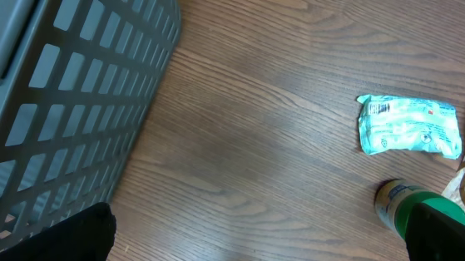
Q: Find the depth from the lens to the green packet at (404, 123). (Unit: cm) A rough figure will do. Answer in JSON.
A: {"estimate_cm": 34}
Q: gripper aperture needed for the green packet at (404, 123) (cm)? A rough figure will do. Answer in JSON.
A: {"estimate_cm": 7}
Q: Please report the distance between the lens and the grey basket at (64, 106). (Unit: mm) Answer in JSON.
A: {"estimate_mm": 181}
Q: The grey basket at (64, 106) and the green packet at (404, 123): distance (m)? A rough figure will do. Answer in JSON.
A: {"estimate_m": 0.36}
